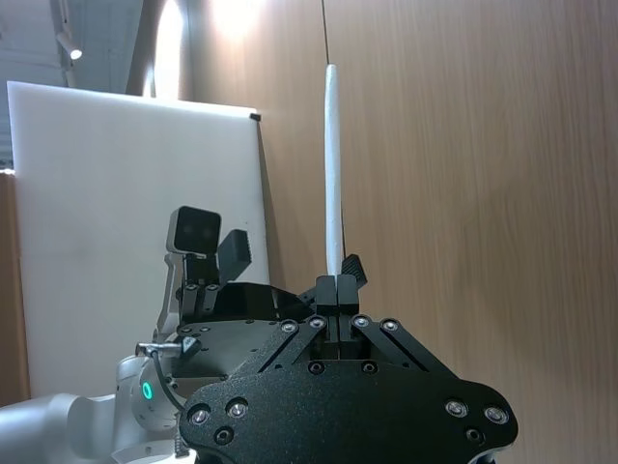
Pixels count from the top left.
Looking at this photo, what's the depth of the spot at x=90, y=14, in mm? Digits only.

2470

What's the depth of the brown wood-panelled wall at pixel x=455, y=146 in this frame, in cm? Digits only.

46.3

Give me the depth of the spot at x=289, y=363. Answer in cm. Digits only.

13.8

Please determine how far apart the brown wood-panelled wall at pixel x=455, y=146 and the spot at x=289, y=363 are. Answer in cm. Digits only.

40.3

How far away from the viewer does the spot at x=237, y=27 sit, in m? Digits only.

1.020

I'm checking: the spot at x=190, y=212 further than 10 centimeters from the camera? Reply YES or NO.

YES

